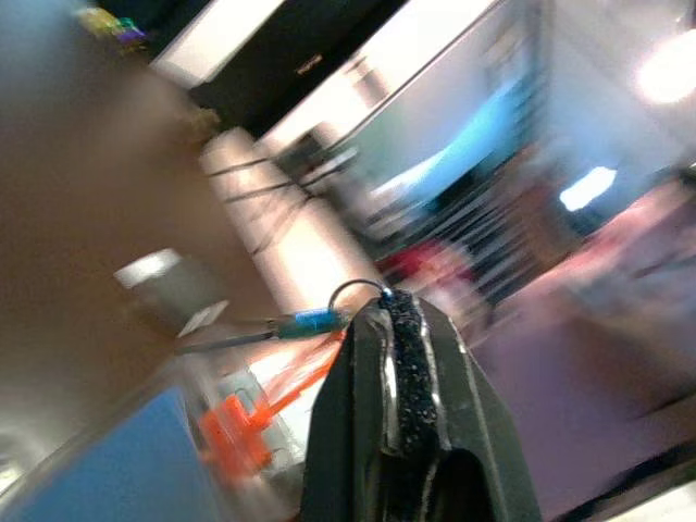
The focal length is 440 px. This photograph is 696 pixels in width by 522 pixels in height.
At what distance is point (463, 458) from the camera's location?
0.065 meters

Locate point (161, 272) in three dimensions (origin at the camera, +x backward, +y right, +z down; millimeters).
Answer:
(-389, -164, 16)

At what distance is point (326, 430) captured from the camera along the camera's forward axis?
71 mm

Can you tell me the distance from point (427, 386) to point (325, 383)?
1.8 centimetres

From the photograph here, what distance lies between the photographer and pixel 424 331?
8.6cm

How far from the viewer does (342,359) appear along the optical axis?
0.271 ft

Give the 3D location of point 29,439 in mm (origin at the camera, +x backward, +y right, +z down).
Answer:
(-213, -155, 91)

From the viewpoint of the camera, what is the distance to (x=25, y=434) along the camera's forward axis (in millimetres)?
213

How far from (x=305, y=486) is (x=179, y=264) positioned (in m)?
0.387

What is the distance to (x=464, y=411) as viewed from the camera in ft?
0.233

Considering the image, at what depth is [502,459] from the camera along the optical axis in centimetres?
6.7

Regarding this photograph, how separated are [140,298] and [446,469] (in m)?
0.332

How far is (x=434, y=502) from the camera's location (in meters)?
0.065

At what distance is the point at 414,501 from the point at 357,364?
24 millimetres

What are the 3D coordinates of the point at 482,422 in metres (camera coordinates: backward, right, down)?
(-0.070, 0.022, 0.027)

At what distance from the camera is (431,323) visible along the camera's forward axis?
3.50 inches
